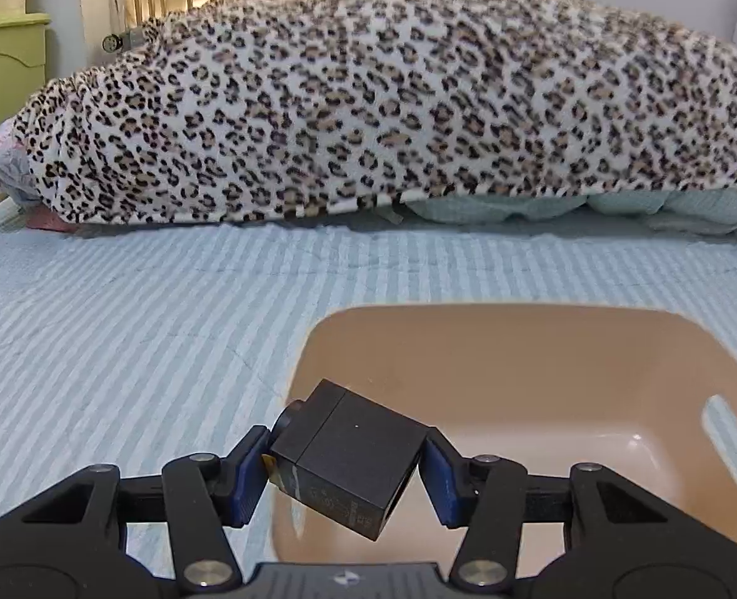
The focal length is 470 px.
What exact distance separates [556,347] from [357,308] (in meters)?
0.145

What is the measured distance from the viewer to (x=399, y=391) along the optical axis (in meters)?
0.327

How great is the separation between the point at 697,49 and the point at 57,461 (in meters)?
0.954

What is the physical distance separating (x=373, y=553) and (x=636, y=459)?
0.222 metres

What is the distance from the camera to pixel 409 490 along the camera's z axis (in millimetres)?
307

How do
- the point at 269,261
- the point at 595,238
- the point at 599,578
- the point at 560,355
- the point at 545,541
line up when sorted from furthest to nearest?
1. the point at 595,238
2. the point at 269,261
3. the point at 560,355
4. the point at 545,541
5. the point at 599,578

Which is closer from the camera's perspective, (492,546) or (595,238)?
(492,546)

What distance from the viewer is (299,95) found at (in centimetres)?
57.6

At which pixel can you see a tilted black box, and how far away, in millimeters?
(346, 458), 122 millimeters

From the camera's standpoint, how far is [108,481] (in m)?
0.079

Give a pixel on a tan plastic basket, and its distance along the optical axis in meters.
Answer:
[583, 347], 0.313 meters

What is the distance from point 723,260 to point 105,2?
1.742 meters

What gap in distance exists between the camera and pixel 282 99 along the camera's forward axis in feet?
1.911

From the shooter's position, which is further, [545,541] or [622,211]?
[622,211]

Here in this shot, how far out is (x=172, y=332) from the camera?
0.451m

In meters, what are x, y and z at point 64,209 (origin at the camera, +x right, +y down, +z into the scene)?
(-0.482, -0.150, 0.622)

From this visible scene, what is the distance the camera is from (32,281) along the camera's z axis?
1.763 ft

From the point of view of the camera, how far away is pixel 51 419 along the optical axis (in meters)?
0.334

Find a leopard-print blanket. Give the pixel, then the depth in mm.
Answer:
(408, 99), 561 mm

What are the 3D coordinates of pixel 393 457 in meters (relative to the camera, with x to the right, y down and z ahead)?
(0.007, 0.043, 0.123)
